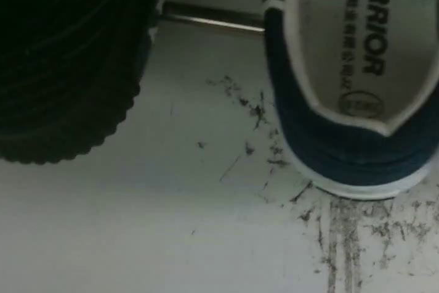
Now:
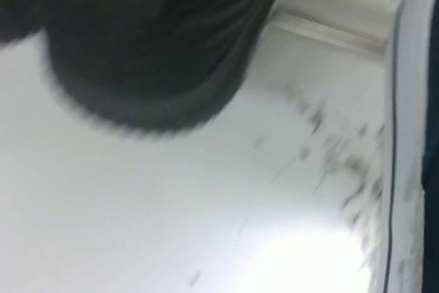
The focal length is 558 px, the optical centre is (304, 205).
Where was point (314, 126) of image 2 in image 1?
[257, 119]
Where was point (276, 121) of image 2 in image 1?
[218, 118]
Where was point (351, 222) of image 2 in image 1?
[305, 216]
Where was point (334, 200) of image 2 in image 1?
[285, 195]
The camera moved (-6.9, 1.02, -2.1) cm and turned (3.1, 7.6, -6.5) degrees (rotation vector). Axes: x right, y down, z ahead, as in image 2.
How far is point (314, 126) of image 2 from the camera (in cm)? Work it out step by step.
Same point in image 1: (257, 119)
Lens distortion: small
Corrected for the turn = (257, 119) rotated by (-3.1, -7.6, 6.5) degrees = (190, 139)
Parallax in x = 190 − 314 = -124 px
Pixels from centre = 190 − 304 = -114 px
Depth = (focal length × move right − pixels from centre × move ahead) ÷ parallax = (558 × (-6.9) − (-114) × (-2.1)) ÷ (-124) = (-3850.2 − 239.4) ÷ (-124) = -4089.6 ÷ (-124) = 33.0 cm
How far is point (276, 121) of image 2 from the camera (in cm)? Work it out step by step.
Same point in image 1: (218, 118)
Lens distortion: small
Corrected for the turn = (218, 118) rotated by (-3.1, -7.6, 6.5) degrees = (150, 133)
Parallax in x = 150 − 276 = -126 px
Pixels from centre = 150 − 304 = -154 px
Depth = (focal length × move right − pixels from centre × move ahead) ÷ parallax = (558 × (-6.9) − (-154) × (-2.1)) ÷ (-126) = (-3850.2 − 323.4) ÷ (-126) = -4173.6 ÷ (-126) = 33.1 cm
